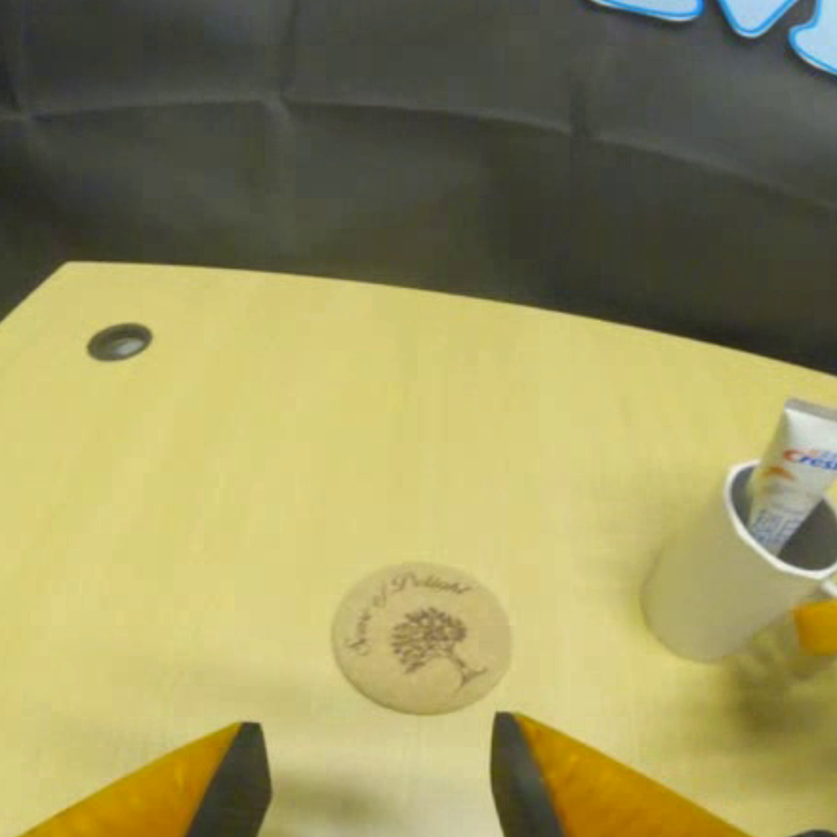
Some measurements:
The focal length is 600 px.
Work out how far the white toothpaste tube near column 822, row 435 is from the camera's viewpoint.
About 21 cm
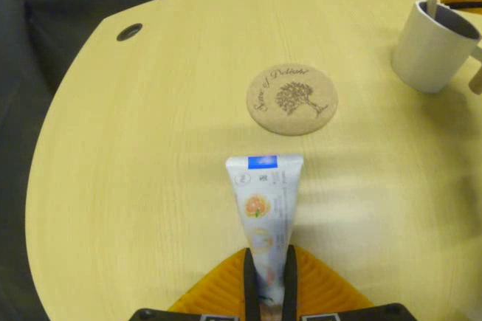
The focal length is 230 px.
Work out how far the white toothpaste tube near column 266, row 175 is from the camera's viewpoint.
About 11 cm
